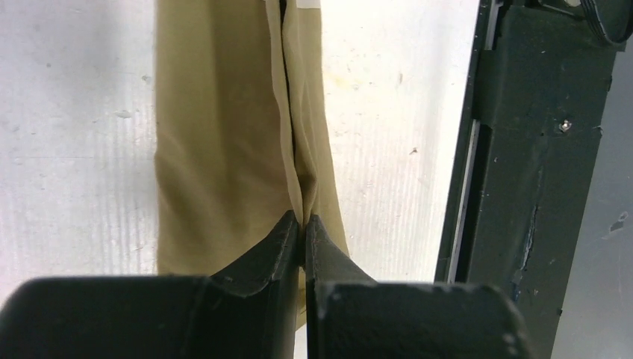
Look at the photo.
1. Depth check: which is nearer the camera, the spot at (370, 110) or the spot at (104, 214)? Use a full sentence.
Between the spot at (104, 214) and the spot at (370, 110), the nearer to the camera turns out to be the spot at (104, 214).
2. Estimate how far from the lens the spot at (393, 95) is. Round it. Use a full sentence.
Along the camera's viewing axis, the spot at (393, 95) is 21 cm out.
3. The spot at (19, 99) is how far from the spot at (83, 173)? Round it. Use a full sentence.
The Euclidean distance from the spot at (83, 173) to the spot at (19, 99) measures 4 cm.
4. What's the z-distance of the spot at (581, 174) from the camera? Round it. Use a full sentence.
The estimated depth of the spot at (581, 174) from the camera is 29 cm.
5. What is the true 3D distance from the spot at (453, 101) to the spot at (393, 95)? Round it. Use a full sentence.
The spot at (453, 101) and the spot at (393, 95) sit about 5 cm from each other.
